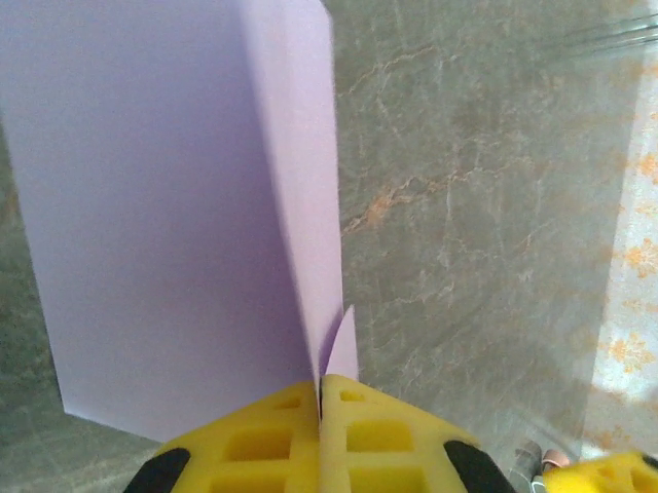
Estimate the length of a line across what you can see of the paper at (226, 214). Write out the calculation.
Actual size ≈ 9.7 cm
Opposite edges: (26, 223), (337, 210)
Size in pixels = √((337 − 26)² + (223 − 210)²) = 311 px
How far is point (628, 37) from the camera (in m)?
0.487
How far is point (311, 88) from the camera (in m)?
0.135
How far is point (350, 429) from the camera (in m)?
0.068
